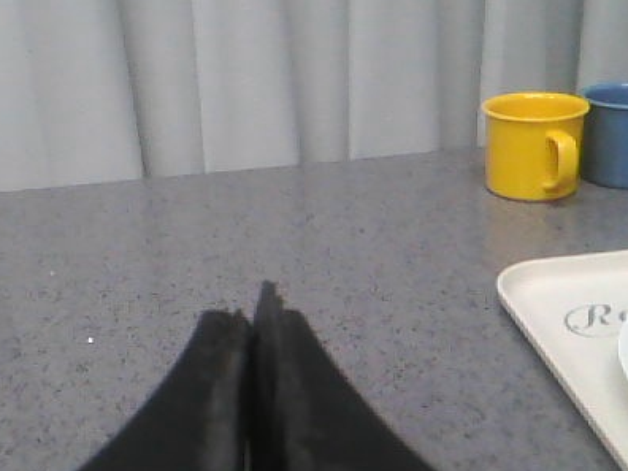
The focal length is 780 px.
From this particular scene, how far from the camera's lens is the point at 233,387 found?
0.10 meters

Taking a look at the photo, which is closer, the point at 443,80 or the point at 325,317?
the point at 325,317

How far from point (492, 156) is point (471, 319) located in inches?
8.14

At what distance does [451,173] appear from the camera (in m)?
0.68

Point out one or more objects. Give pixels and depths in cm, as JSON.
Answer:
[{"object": "tray", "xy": [570, 319], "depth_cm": 44.6}]

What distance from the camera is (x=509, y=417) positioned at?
1.227ft

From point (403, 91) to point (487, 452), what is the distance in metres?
0.43

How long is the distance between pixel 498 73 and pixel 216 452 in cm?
68.0

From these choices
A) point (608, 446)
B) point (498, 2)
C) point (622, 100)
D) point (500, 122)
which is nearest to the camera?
point (608, 446)

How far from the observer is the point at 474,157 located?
0.71 m

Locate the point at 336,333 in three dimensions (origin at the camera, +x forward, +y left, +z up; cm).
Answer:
(44.5, -1.3, -5.5)

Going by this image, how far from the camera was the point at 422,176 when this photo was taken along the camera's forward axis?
675 mm

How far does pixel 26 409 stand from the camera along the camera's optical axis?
15.42 inches

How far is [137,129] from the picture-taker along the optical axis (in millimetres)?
694

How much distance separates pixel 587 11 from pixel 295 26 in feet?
0.86

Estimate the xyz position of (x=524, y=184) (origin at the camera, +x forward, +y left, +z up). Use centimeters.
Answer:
(60.5, -15.9, 3.9)

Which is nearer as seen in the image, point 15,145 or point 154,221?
point 154,221

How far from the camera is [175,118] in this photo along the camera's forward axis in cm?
70.0
